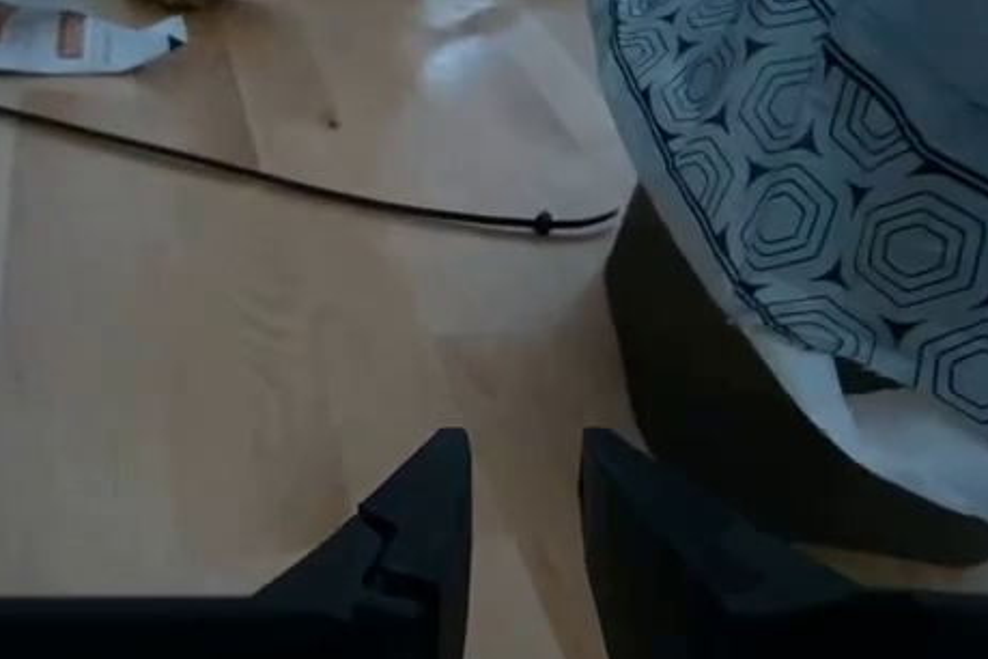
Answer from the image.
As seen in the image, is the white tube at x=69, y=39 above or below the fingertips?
Above
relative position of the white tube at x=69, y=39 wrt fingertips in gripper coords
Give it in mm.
Left: 174 mm, up: 70 mm, forward: 225 mm
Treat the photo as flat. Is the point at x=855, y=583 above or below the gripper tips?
Below
